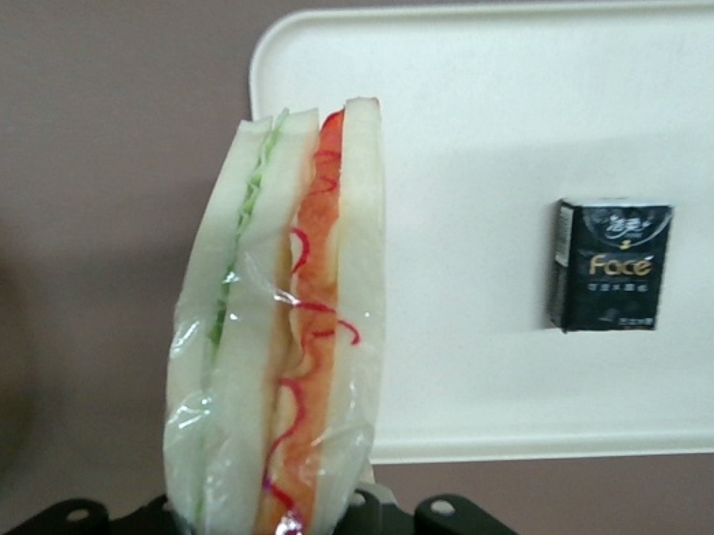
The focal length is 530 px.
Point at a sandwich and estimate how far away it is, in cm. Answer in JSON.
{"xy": [275, 367], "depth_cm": 10.8}
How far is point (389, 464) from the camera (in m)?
0.35
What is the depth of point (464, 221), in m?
0.31
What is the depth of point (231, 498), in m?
0.10
